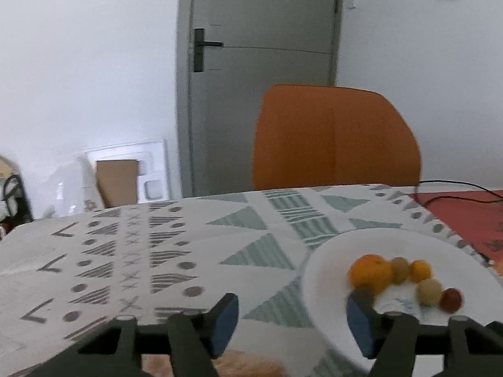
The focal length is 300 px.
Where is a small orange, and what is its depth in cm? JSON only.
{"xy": [370, 269], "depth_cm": 28.0}
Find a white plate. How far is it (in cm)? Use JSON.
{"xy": [325, 287], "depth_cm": 27.1}
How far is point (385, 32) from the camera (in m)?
1.147
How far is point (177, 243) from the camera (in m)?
0.350
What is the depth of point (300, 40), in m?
1.457
